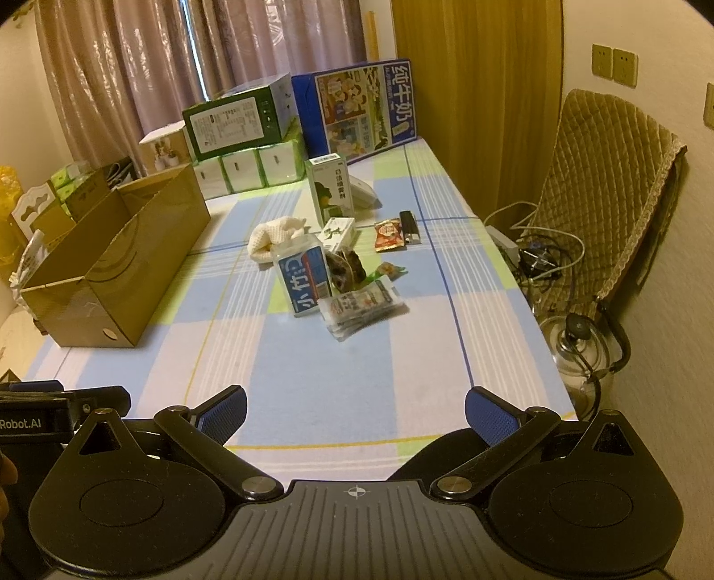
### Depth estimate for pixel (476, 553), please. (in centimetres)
I'd say 3.9 cm.

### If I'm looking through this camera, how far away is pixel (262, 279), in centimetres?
Close to 46.2 cm.

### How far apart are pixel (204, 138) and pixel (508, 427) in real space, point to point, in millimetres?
~746 mm

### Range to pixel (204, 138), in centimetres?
59.9 cm or so.

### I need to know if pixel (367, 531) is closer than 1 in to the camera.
nope

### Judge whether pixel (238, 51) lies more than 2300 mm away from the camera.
nope

